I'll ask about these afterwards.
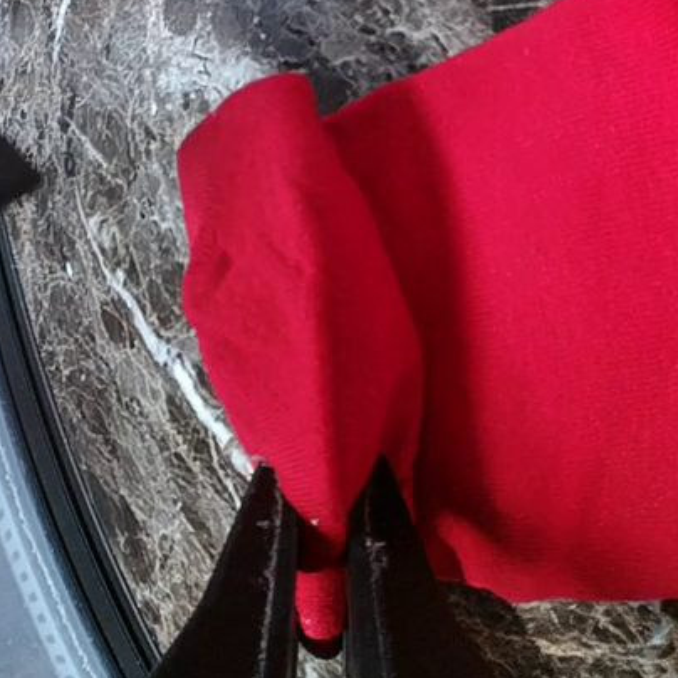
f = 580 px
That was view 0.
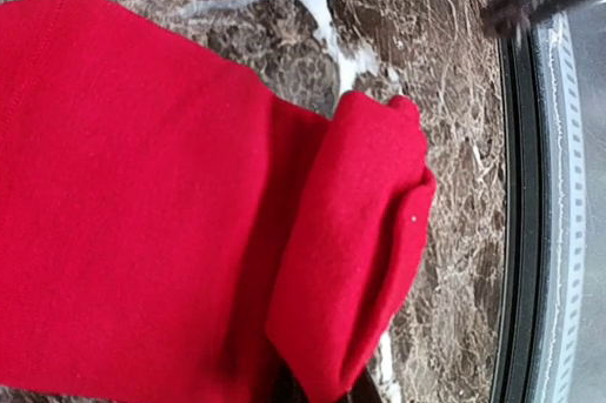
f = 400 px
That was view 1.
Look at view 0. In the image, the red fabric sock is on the right.
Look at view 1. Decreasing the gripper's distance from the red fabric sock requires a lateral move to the left.
